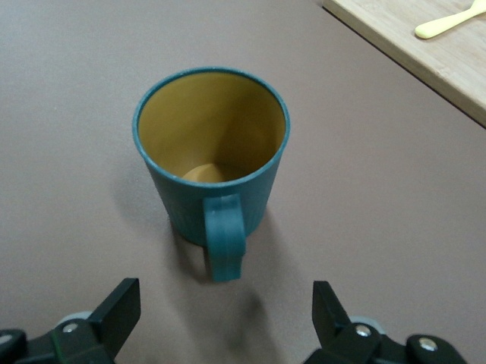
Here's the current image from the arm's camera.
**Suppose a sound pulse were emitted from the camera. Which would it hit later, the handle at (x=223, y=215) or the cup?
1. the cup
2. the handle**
1.

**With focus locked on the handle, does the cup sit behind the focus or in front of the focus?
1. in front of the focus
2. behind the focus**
2.

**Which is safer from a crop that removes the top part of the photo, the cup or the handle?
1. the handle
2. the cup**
1.

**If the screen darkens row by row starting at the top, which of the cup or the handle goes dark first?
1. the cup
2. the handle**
1.

